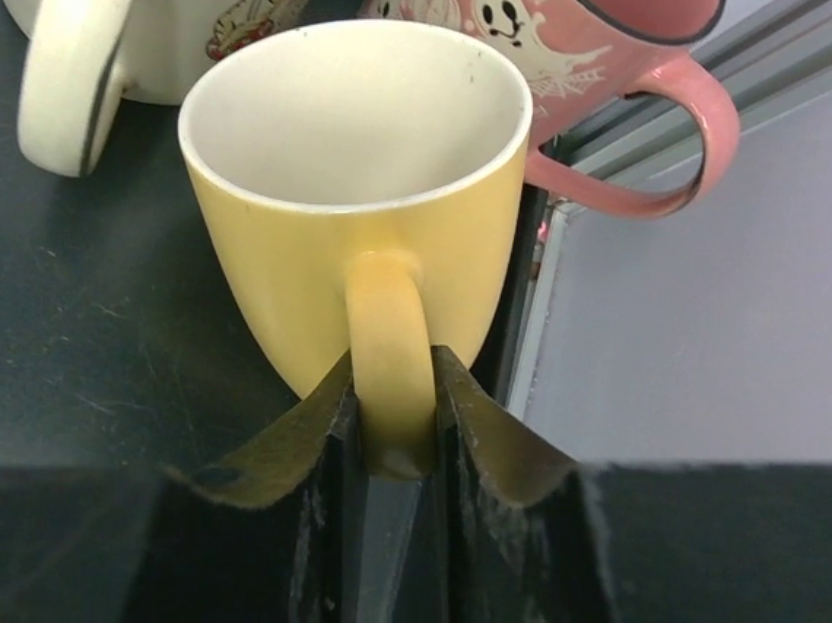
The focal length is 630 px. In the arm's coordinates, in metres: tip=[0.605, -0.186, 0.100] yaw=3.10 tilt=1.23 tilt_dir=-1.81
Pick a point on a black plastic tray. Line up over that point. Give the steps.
Black plastic tray: at (12, 330)
Spot straight below the gripper: (288, 395)
Error right in the picture ≈ -0.086 m
Error up in the picture ≈ 0.014 m
Picture right, in the arm's axes = (cos(yaw), sin(yaw)) = (cos(3.10), sin(3.10)) = (-0.999, 0.042)
Picture up, in the arm's axes = (-sin(yaw), cos(yaw)) = (-0.042, -0.999)
Move = error right · picture right + error up · picture up = -0.086 · (-0.999, 0.042) + 0.014 · (-0.042, -0.999) = (0.085, -0.018) m
Target = tip + move = (0.605, -0.186) + (0.085, -0.018) = (0.690, -0.204) m
Length of the move = √(0.085² + (-0.018)²) = 0.087 m
Lined up before moving (within 0.02 m)? 0.087 ≥ 0.02, so no
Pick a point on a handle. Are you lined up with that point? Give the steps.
Handle: at (72, 75)
Spot straight below the gripper: (288, 395)
Error right in the picture ≈ -0.077 m
Error up in the picture ≈ 0.053 m
Picture right, in the arm's axes = (cos(yaw), sin(yaw)) = (cos(3.10), sin(3.10)) = (-0.999, 0.042)
Picture up, in the arm's axes = (-sin(yaw), cos(yaw)) = (-0.042, -0.999)
Move = error right · picture right + error up · picture up = -0.077 · (-0.999, 0.042) + 0.053 · (-0.042, -0.999) = (0.075, -0.056) m
Target = tip + move = (0.605, -0.186) + (0.075, -0.056) = (0.680, -0.242) m
Length of the move = √(0.075² + (-0.056)²) = 0.094 m
Lined up (within 0.02 m)? 0.094 ≥ 0.02, so no
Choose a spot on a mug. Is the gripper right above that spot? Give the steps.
Mug: at (536, 9)
Spot straight below the gripper: (288, 395)
Error right in the picture ≈ 0.025 m
Error up in the picture ≈ 0.088 m
Picture right, in the arm's axes = (cos(yaw), sin(yaw)) = (cos(3.10), sin(3.10)) = (-0.999, 0.042)
Picture up, in the arm's axes = (-sin(yaw), cos(yaw)) = (-0.042, -0.999)
Move = error right · picture right + error up · picture up = 0.025 · (-0.999, 0.042) + 0.088 · (-0.042, -0.999) = (-0.029, -0.087) m
Target = tip + move = (0.605, -0.186) + (-0.029, -0.087) = (0.576, -0.273) m
Length of the move = √((-0.029)² + (-0.087)²) = 0.092 m
Lined up (within 0.02 m)? 0.092 ≥ 0.02, so no
